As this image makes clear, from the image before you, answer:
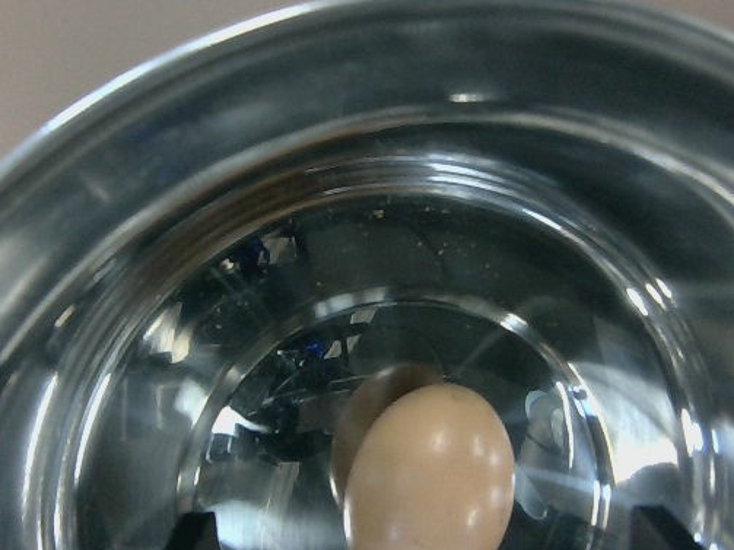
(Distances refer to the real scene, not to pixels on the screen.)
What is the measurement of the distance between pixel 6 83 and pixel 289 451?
15.1 centimetres

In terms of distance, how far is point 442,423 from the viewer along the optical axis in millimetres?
183

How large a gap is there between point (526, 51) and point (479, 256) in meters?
0.088

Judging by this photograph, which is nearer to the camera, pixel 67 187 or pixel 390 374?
pixel 67 187

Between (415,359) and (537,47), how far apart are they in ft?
0.368

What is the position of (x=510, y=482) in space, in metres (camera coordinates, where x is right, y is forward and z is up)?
(0.040, 0.190, -0.058)

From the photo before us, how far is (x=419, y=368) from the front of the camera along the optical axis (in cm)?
21.4

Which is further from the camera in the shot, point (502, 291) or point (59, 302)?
point (502, 291)

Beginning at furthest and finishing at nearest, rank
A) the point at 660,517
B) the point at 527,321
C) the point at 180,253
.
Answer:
the point at 527,321 > the point at 180,253 > the point at 660,517

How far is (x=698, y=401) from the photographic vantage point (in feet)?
0.692

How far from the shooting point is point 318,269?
20.2 cm

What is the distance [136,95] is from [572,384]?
0.553ft

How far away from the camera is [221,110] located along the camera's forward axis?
120 millimetres

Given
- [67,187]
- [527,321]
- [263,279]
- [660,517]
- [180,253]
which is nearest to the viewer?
[67,187]

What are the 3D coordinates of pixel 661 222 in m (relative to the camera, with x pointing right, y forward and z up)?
(0.077, 0.177, 0.014)

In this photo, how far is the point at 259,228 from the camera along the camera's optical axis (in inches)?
7.24

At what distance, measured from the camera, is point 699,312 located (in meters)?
0.197

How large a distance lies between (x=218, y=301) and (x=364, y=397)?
54mm

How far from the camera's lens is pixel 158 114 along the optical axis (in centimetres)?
11.4

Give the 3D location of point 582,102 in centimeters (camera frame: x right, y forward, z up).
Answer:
(4.5, 14.2, 3.6)

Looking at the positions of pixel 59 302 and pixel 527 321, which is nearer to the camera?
pixel 59 302

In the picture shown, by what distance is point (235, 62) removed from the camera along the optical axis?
0.114 m

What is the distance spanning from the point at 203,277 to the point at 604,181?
10.8cm
